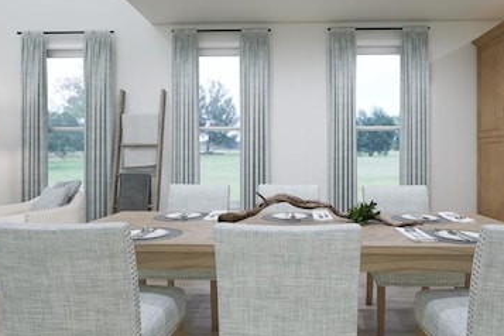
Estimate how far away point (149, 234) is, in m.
1.733
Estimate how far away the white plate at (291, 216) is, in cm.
220.9
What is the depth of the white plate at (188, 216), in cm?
229.5
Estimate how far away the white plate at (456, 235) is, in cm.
165.2
